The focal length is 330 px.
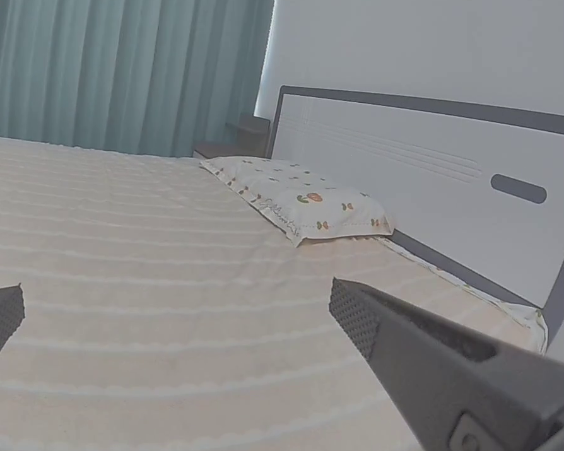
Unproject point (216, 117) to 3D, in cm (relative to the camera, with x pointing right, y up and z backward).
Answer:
(-38.6, 65.7, -191.1)

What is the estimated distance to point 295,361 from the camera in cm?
50.6

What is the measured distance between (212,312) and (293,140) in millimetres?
1245

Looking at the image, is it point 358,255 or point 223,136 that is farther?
point 223,136

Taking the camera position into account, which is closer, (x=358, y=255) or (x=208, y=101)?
(x=358, y=255)

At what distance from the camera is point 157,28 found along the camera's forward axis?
146.6 centimetres

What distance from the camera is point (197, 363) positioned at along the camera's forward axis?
43.8cm

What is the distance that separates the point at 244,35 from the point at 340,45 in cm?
73.6

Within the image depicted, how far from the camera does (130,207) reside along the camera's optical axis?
33.00 inches

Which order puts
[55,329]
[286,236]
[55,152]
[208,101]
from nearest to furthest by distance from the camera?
[55,329]
[286,236]
[55,152]
[208,101]

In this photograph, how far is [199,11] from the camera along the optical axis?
155.3cm

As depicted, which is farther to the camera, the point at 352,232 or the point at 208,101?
the point at 208,101

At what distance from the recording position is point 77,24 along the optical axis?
1231mm

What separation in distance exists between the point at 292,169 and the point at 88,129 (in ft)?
3.665

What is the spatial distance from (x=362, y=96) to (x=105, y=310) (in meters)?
1.162

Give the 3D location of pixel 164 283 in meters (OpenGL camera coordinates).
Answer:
(-0.204, -0.111, -0.576)

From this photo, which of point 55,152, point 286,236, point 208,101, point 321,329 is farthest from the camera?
point 208,101

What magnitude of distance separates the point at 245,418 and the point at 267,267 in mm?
388

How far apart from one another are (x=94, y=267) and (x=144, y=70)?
1.416 metres

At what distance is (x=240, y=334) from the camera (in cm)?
52.6

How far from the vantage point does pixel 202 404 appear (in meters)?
0.381

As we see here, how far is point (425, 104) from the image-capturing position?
1016 mm

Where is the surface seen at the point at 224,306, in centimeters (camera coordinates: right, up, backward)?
(-9.4, -14.1, -57.6)
